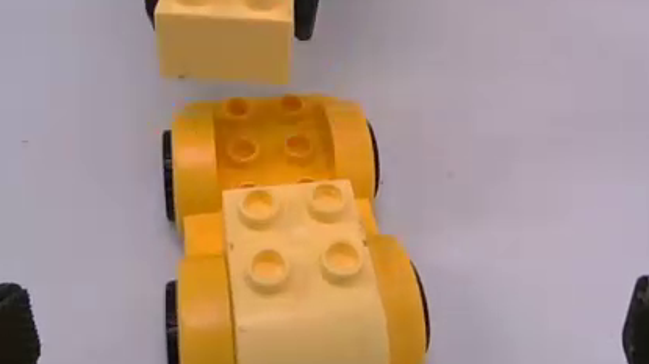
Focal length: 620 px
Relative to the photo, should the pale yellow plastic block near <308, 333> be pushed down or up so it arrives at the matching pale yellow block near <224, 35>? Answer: Up
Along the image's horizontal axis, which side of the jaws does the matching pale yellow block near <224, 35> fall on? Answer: Left
